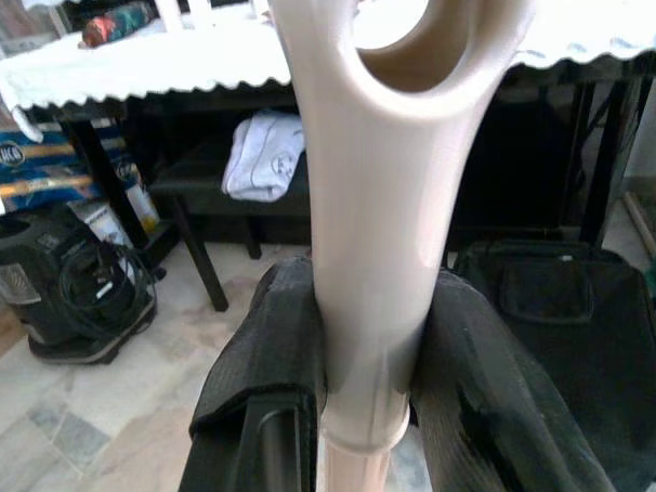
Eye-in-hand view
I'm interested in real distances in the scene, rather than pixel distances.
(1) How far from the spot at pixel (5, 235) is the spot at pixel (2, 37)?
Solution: About 31.9 in
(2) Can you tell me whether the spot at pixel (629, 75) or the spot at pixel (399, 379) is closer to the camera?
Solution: The spot at pixel (399, 379)
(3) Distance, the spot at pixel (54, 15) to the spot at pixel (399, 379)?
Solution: About 62.7 in
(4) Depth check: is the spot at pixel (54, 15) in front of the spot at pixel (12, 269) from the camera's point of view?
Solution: No
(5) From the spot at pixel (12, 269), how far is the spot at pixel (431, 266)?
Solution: About 48.2 in
